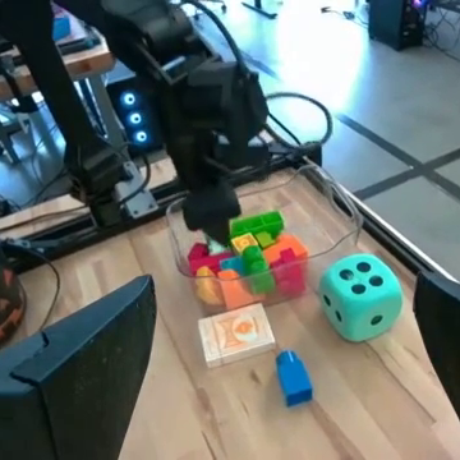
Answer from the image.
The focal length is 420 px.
Prompt: So in this frame, is the gripper off to the left or the right of the light-blue block at (362, 293)?
Response: left

Prompt: Looking at the frame, which way is the blue block at (293, 377) from the light-blue block at (362, 293), up or down?
Response: down

Prompt: If the gripper moves 700 millimetres forward, will its fingertips undershoot the blue block at (293, 377)?
Response: no

